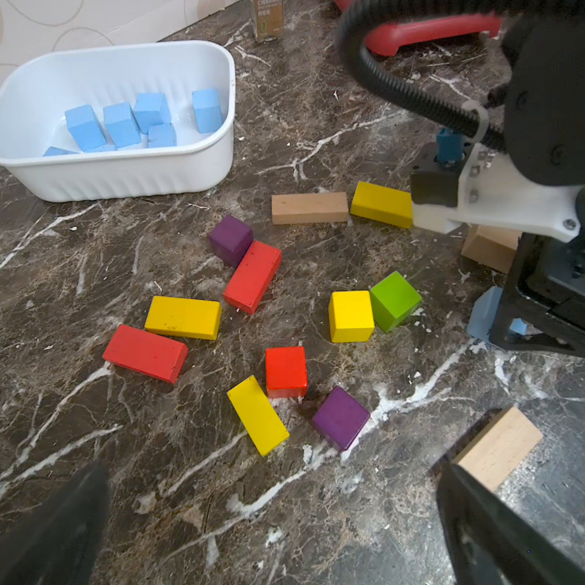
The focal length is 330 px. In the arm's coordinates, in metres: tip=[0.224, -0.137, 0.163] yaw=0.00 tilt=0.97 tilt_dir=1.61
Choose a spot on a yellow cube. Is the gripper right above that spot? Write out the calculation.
Yellow cube: pixel (350, 316)
Spot straight below the gripper: (286, 481)
Gap right in the picture ~ 0.052 m
Gap up in the picture ~ 0.106 m
Picture right, in the arm's axes = (cos(yaw), sin(yaw)) = (cos(0.00), sin(0.00)) = (1.000, 0.000)
Picture up, in the arm's axes = (-sin(yaw), cos(yaw)) = (0.000, 1.000)
Move = gap right * picture right + gap up * picture up = 0.052 * (1.000, 0.000) + 0.106 * (0.000, 1.000) = (0.052, 0.106) m
Goal = tip + move = (0.224, -0.137) + (0.052, 0.106) = (0.276, -0.031) m
Distance to move = sqrt(0.052**2 + 0.106**2) = 0.118 m
Lined up (within 0.02 m)? 0.118 >= 0.02, so no
